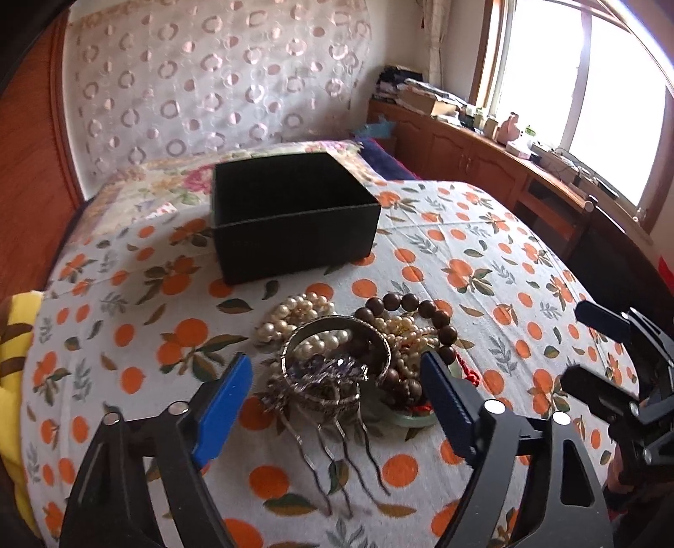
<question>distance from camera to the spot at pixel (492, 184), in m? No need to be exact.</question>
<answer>Its depth is about 1.15 m.</answer>
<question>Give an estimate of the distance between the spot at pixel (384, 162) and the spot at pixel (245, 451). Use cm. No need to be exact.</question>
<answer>127 cm</answer>
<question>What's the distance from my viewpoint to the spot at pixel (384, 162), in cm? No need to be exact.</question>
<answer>114 cm from the camera.</answer>
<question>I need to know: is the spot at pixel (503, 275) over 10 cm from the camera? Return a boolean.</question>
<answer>true</answer>
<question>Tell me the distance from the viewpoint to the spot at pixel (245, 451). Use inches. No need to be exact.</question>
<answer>I'd say 5 in.</answer>
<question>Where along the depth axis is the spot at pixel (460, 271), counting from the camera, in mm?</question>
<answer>238 mm from the camera.</answer>
